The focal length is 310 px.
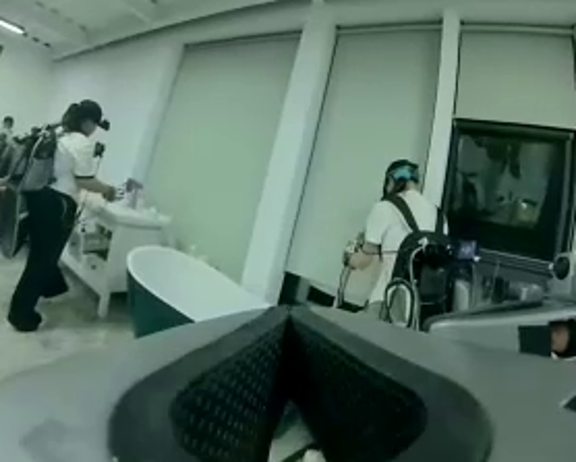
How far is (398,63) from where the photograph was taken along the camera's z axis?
182.8 cm

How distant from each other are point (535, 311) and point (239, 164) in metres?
2.37

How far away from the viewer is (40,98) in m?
4.02

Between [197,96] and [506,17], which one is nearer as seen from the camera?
[506,17]

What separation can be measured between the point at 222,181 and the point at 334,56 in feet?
4.32

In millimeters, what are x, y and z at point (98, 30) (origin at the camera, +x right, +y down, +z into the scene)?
(-2736, -2716, 3403)

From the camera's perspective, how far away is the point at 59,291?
6.886 ft

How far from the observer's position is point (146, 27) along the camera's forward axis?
279.2cm

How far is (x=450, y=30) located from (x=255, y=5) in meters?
1.66

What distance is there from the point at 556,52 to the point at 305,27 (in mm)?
1730

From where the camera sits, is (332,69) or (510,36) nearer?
(510,36)

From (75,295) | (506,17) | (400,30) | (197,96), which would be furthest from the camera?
(197,96)

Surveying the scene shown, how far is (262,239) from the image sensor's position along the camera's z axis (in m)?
2.10

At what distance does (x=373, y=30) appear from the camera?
1.91 meters

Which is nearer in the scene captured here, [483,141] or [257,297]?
[483,141]

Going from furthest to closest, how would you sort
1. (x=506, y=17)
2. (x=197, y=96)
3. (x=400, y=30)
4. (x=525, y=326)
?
(x=197, y=96)
(x=400, y=30)
(x=506, y=17)
(x=525, y=326)

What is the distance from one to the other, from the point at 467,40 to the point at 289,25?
1356 millimetres

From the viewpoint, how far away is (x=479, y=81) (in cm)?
158.1

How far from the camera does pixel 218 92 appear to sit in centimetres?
258.8

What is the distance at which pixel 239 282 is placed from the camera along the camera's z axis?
7.678ft

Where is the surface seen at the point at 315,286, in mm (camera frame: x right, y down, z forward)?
(182, 369, 2091)

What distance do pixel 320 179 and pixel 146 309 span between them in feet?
4.34

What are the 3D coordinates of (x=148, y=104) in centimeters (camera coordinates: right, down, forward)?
(-144.2, -124.1, 284.0)
